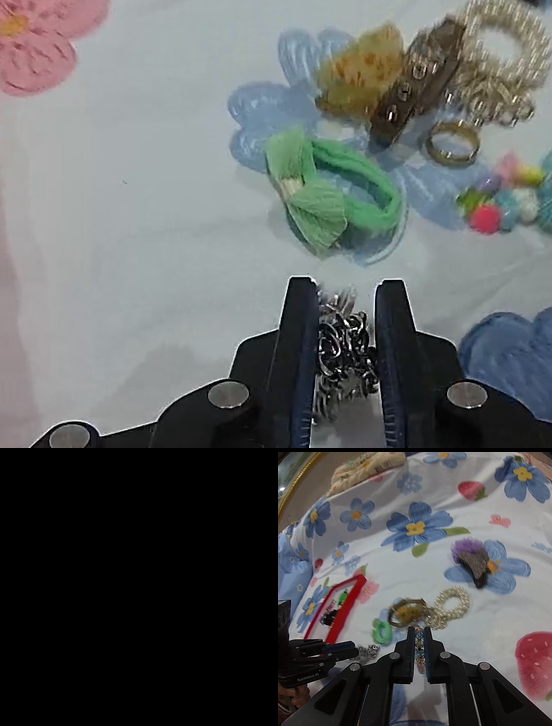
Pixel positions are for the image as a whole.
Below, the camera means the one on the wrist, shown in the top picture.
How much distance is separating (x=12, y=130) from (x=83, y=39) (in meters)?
0.053

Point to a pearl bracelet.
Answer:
(508, 46)

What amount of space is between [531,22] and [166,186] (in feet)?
0.685

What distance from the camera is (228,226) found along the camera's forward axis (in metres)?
0.180

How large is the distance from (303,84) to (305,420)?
156 mm

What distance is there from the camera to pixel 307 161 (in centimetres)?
18.2

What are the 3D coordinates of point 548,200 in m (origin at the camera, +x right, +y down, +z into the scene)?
(0.113, -0.008, 0.197)

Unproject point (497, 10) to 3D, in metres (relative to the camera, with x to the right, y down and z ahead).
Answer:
(0.117, -0.113, 0.243)

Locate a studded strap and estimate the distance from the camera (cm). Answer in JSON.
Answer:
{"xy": [420, 89], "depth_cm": 17.6}

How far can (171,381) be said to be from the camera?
6.05 inches

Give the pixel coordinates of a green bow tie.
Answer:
(334, 190)

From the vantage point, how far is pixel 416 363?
3.63 inches

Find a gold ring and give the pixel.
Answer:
(450,145)

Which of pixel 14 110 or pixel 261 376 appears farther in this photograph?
pixel 14 110

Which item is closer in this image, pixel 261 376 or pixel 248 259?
pixel 261 376

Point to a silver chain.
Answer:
[344, 360]

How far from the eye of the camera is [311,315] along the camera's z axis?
114mm

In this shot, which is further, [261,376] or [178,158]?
[178,158]

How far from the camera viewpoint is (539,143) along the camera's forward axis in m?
0.217

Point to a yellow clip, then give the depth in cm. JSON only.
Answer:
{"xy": [359, 71], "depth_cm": 19.7}

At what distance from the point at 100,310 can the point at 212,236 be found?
4.6 centimetres

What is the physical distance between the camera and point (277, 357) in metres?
0.096

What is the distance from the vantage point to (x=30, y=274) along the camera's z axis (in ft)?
0.531
